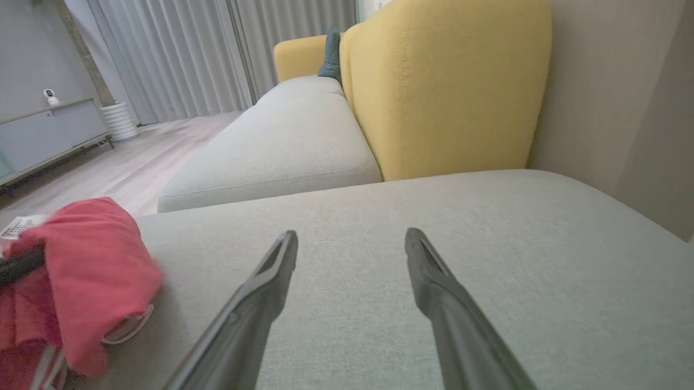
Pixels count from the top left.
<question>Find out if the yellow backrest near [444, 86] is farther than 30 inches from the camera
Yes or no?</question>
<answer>No.</answer>
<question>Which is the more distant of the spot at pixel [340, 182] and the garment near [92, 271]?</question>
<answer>The spot at pixel [340, 182].</answer>
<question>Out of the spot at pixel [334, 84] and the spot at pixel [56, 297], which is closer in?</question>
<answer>The spot at pixel [56, 297].</answer>
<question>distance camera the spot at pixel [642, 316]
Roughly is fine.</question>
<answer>8 inches.</answer>
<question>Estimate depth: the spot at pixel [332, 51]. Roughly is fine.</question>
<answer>84 inches.</answer>
